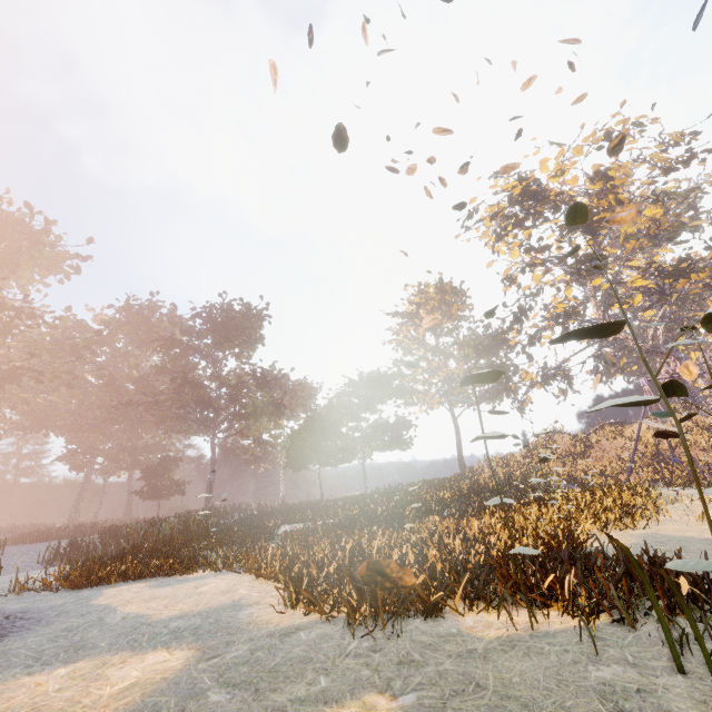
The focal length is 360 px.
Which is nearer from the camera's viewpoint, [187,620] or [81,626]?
[187,620]

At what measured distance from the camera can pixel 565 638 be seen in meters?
3.02

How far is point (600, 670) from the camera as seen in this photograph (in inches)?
98.6

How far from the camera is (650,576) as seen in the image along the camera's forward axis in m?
3.70

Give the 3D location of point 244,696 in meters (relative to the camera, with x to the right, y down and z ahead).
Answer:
(-0.86, 2.62, 2.74)

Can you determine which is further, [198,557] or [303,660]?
[198,557]

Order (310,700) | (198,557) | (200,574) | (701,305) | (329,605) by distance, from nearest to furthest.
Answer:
(310,700) < (329,605) < (200,574) < (198,557) < (701,305)

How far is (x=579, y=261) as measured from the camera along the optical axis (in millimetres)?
31109

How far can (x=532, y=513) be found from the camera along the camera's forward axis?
833 cm

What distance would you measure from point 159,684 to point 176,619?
6.78 ft

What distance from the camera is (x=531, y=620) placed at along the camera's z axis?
125 inches

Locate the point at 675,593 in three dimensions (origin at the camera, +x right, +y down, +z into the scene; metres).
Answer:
(2.12, 1.58, 2.36)

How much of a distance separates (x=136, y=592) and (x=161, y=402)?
123 feet

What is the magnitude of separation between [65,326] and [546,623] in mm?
65258

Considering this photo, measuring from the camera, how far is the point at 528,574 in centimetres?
382

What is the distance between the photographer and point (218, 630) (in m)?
4.24

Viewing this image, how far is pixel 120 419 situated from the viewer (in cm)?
5109

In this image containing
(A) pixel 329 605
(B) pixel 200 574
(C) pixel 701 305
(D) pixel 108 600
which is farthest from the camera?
(C) pixel 701 305

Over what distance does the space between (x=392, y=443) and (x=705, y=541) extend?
46.9 m

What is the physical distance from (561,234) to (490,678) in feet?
99.4

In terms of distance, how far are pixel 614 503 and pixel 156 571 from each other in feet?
36.4

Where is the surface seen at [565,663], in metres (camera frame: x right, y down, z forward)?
(1.55, 2.28, 2.64)

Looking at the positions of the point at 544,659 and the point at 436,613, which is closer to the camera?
the point at 544,659
